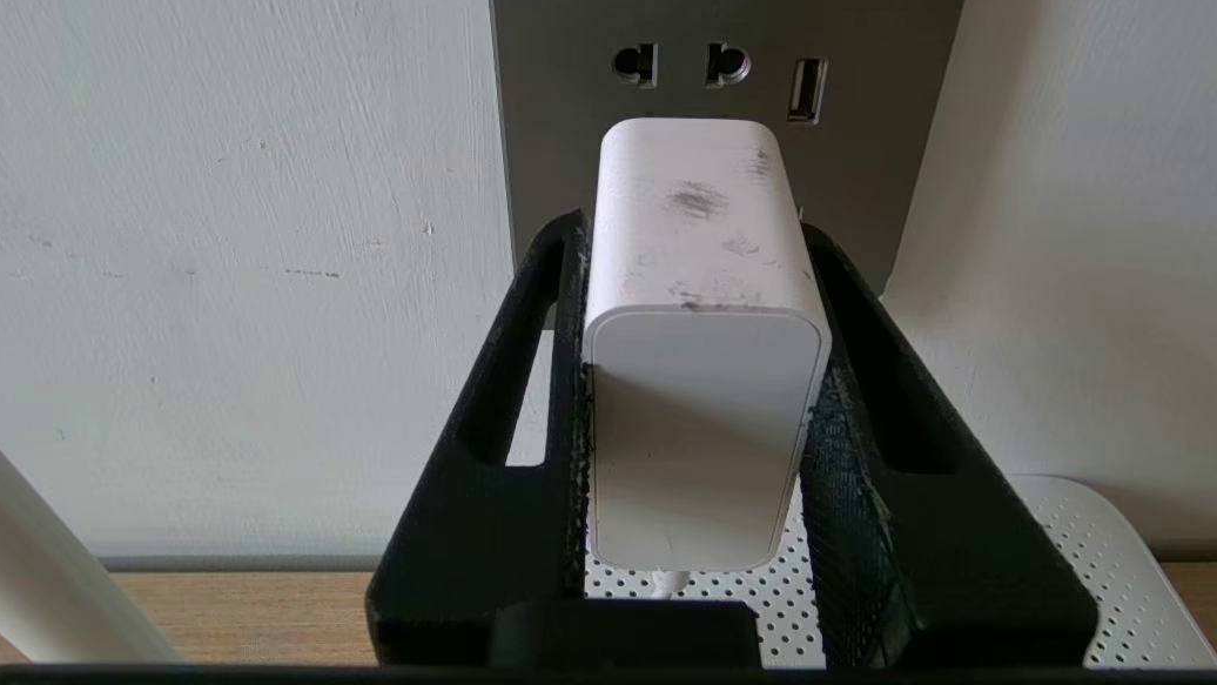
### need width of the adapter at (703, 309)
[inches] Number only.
1.2

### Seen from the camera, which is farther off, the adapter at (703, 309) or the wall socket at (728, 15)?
wall socket

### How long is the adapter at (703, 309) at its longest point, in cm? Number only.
7.1

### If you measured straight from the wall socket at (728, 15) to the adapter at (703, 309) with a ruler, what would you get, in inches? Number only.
2.8

